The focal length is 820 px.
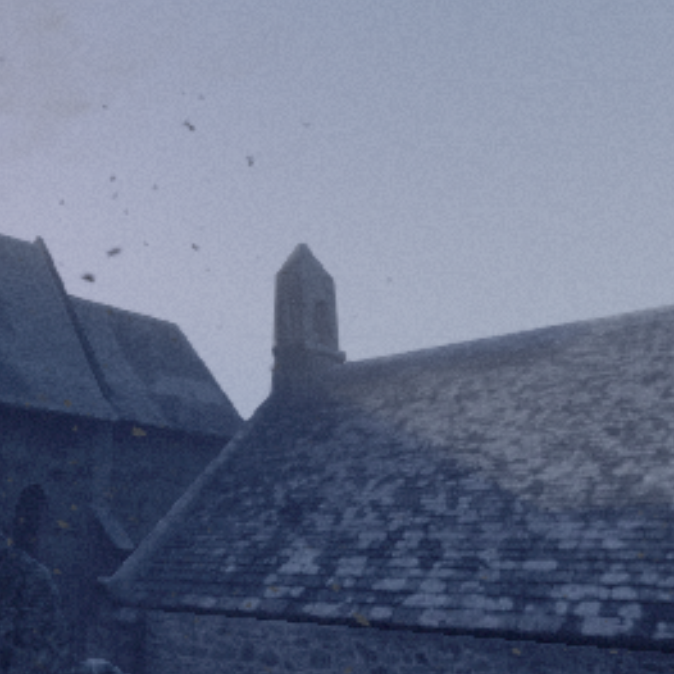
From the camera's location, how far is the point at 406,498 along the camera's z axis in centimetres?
1823

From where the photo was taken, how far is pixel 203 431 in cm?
2504

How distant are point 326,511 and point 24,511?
7.54 metres

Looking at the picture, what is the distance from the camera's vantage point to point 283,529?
756 inches

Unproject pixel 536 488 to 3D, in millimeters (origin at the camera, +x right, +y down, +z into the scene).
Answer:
(3426, 2596, 16797)

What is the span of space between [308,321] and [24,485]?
9699mm

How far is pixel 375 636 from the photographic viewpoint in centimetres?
1580

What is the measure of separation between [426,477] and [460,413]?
7.09ft

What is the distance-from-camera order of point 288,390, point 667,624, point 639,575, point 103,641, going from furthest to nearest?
point 288,390 > point 103,641 > point 639,575 > point 667,624

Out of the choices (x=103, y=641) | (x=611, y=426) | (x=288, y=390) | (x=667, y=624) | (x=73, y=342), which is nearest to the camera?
(x=667, y=624)

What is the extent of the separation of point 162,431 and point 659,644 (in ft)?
48.5

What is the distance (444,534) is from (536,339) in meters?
6.76

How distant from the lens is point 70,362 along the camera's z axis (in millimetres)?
22772

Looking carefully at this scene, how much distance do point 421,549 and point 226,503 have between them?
6.21 metres

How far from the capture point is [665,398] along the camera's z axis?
57.6 ft

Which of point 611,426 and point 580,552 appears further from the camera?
point 611,426

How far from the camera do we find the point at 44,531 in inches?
804

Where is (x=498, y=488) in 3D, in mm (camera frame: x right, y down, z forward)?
(2837, 2705, 17267)

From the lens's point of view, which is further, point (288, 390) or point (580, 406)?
point (288, 390)

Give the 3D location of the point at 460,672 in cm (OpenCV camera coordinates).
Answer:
(172, 516, 1482)

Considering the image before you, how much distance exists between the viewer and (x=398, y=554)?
16830mm

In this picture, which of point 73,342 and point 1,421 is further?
point 73,342

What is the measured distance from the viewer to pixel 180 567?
64.5 feet
